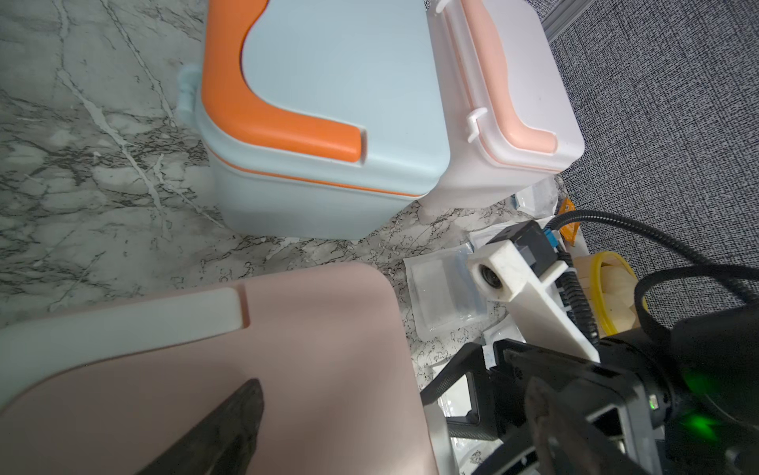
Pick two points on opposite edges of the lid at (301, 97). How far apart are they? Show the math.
True size ≈ 14.3 cm
Endpoints: (202, 97), (439, 97)
Size in pixels = 439 − 202 = 237 px
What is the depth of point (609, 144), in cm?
58.2
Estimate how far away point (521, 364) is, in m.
0.160
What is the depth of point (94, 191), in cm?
20.3
